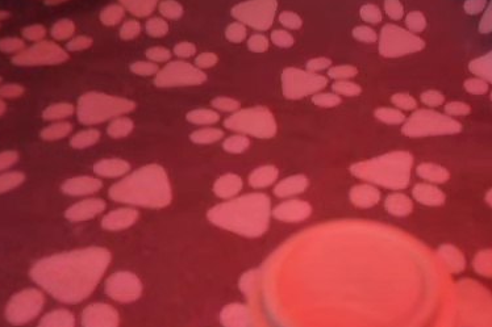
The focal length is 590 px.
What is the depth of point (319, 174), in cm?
19.2
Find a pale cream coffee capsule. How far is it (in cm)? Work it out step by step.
Location: (354, 296)
Endpoints: (249, 309), (454, 309)
Size in the image = 454 − 249 = 205 px
Actual size ≈ 3.5 cm
Depth = focal length × actual size ÷ size in the image = 590 × 3.5 ÷ 205 = 10.1 cm
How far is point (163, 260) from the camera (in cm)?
16.4
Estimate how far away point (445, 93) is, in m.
0.23
